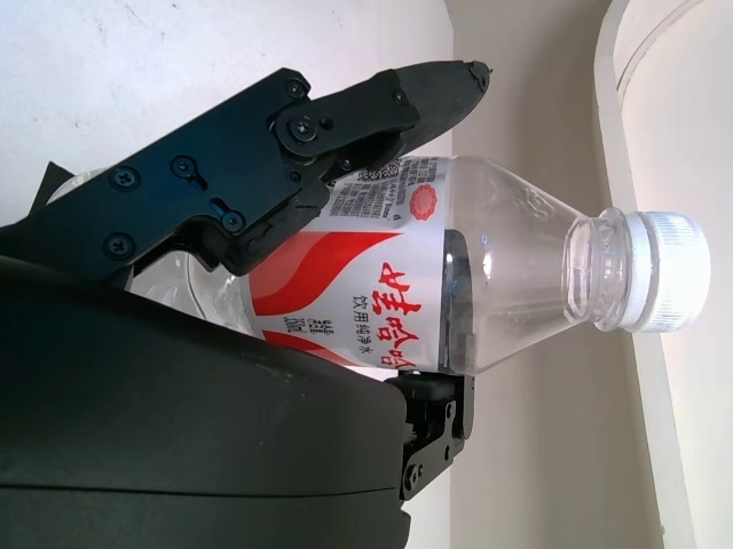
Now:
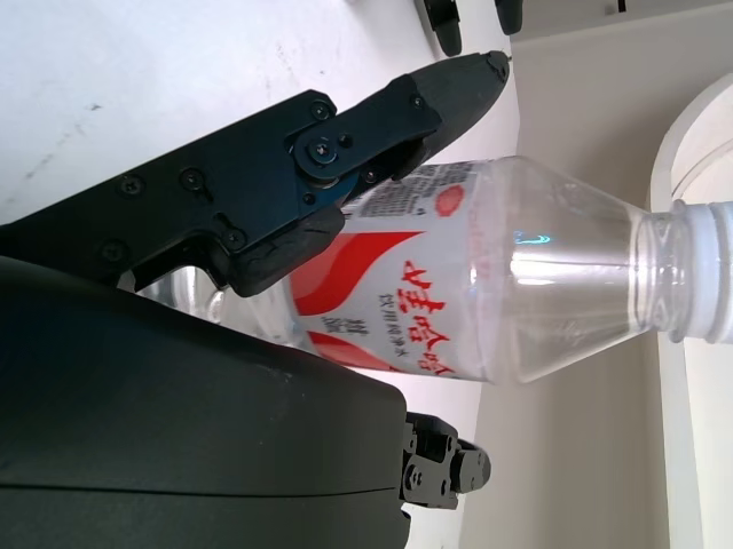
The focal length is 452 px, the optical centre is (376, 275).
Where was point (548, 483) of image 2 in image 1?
[523, 381]
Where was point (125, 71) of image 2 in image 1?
out of view
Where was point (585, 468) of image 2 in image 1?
[556, 361]
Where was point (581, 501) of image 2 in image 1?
[555, 391]
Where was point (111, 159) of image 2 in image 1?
out of view
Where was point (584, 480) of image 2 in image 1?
[556, 372]
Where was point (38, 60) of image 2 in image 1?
out of view
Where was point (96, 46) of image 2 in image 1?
out of view
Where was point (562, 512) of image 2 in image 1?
[540, 405]
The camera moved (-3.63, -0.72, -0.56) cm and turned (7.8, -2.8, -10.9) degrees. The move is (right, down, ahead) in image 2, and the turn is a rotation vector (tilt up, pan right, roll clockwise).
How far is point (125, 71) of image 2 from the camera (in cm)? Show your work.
Match in image 1: out of view, so can't triangulate
Estimated depth ≈ 13.8 cm
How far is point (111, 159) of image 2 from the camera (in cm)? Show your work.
Match in image 1: out of view, so can't triangulate
Estimated depth ≈ 13.6 cm
